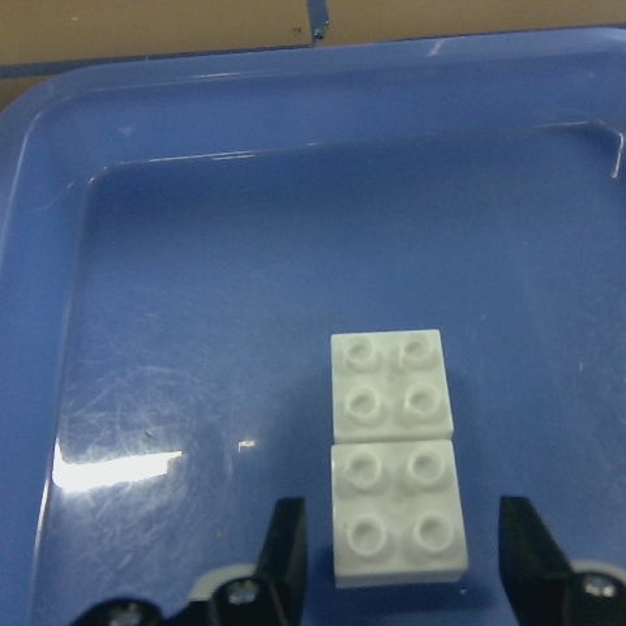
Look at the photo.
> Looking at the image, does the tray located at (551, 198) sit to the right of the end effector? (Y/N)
Y
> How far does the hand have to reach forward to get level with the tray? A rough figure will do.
0.09 m
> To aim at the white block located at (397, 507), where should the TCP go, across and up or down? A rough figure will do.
left: 0.00 m; up: 0.01 m
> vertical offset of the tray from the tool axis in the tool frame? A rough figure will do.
up: 0.09 m
